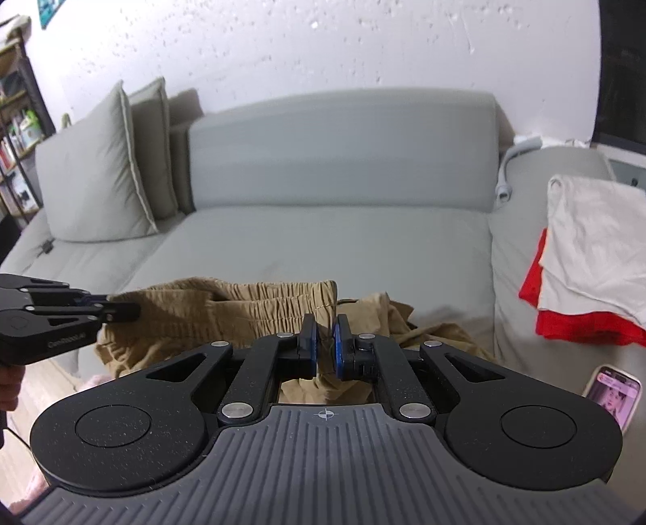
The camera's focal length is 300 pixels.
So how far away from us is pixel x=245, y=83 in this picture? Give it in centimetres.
~70.6 cm
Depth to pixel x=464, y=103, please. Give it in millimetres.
~568 mm
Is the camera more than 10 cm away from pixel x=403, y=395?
no
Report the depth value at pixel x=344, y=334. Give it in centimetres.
~11.1 cm
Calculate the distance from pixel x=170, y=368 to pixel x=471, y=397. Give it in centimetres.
~8.2 cm
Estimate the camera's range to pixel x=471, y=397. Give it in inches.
~2.4 in
